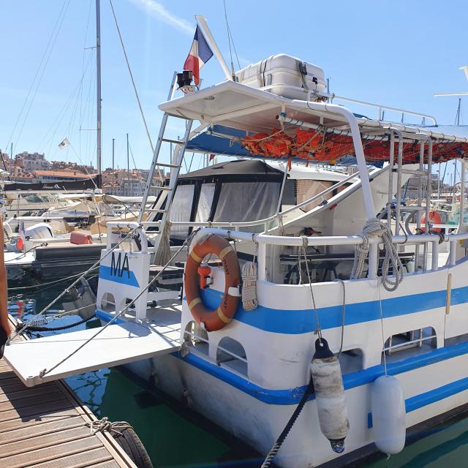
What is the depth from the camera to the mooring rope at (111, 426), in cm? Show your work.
Edge pixels: (85, 424), (132, 428)
True size across the view ≈ 40.0 cm
Apparent size = √((132 − 85)² + (428 − 424)²) = 47 px
Focal length ≈ 450 px
Depth = focal length × true size ÷ apparent size = 450 × 40.0 ÷ 47 = 383.0 cm
